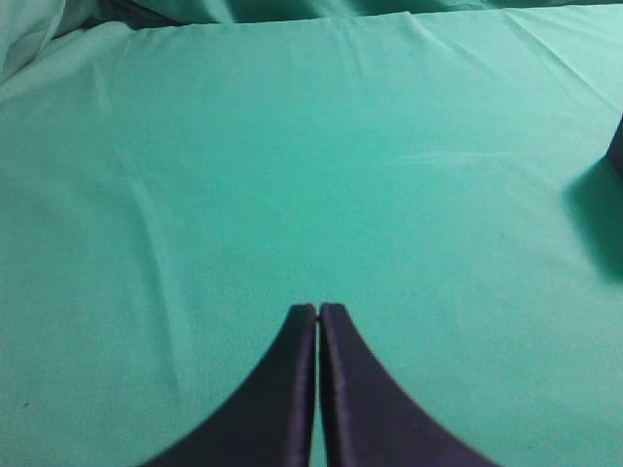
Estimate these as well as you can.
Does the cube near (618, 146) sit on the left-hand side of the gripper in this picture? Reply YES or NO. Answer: NO
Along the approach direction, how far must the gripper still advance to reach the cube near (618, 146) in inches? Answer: About 10.3 inches
